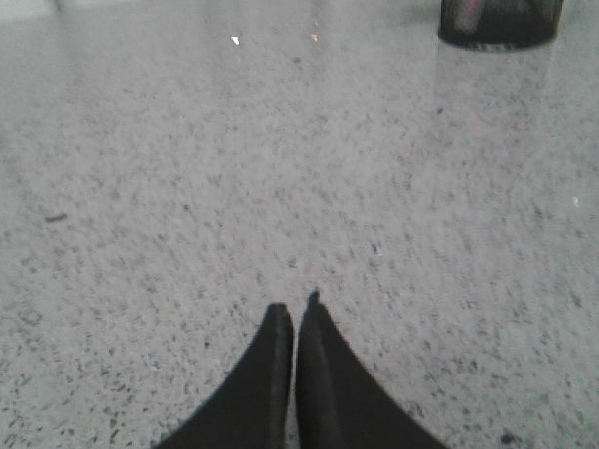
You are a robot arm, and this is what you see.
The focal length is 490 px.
**What's the distance to point (475,155) from the camera position? Reply in plain English.**
In this image, the depth of point (475,155) is roughly 9.2 in.

**Measured from the camera, is point (174,85) farther than point (396,247)? Answer yes or no.**
yes

**Estimate depth: point (491,139). Reply in plain English.**
Point (491,139) has a depth from the camera of 9.6 in.

